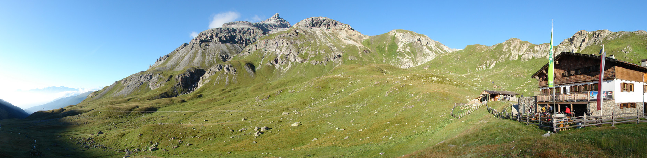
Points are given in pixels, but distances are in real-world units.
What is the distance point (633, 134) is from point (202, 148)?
206 feet

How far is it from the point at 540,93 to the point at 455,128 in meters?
24.5

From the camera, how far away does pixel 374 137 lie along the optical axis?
41504mm

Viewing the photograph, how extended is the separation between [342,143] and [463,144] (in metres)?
21.7

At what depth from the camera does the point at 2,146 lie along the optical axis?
52.0m

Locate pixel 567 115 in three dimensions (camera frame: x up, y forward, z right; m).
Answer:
(-4.40, 29.94, 29.41)

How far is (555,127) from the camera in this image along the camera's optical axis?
23.2 m

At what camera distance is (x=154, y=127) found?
67.6 m

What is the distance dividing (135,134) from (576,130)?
82.8m

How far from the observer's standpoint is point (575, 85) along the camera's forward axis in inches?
1502

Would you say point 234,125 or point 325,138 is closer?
point 325,138

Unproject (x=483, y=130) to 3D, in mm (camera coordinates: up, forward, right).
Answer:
(-5870, 28355, 18016)

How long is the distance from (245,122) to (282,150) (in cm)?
3639

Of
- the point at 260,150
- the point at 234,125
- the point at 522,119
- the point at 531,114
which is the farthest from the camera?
the point at 234,125

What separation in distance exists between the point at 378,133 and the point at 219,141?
37651 mm

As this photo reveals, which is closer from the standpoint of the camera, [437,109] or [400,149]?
[400,149]

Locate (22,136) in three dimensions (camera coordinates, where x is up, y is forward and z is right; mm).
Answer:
(-16900, 78910, -88393)

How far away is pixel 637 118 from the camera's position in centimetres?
2334

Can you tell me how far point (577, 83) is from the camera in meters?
37.8

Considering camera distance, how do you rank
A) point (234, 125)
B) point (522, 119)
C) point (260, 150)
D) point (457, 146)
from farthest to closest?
point (234, 125) > point (260, 150) > point (522, 119) > point (457, 146)

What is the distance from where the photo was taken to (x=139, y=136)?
64.2 m

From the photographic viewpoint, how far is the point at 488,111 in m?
42.6

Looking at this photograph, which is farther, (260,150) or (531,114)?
(260,150)
